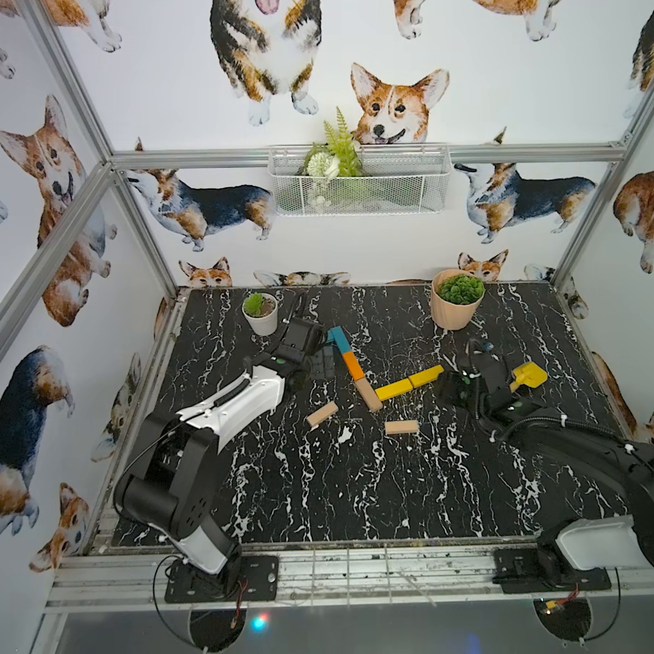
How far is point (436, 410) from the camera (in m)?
0.976
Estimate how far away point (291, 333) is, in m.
0.729
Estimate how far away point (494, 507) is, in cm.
83.6
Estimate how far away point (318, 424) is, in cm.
95.4
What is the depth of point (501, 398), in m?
0.695
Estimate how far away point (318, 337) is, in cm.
75.7
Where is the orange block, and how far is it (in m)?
(355, 369), 1.043 m
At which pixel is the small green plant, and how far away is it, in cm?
(254, 302), 105.3 cm
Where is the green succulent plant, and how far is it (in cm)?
(461, 289), 106.4 cm
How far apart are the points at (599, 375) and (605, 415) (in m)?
0.162
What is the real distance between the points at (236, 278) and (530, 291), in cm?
90.1
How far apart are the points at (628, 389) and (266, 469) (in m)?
0.909
